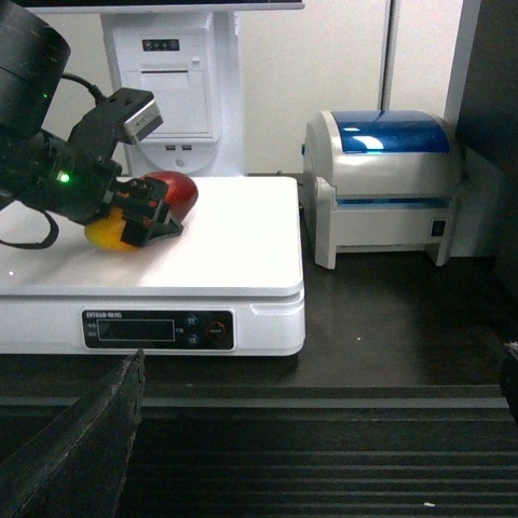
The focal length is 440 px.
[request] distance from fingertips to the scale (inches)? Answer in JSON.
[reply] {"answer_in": 12.5}
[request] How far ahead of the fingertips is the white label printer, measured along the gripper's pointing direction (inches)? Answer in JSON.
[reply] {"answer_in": 16.2}
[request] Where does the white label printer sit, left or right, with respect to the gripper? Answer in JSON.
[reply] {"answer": "right"}
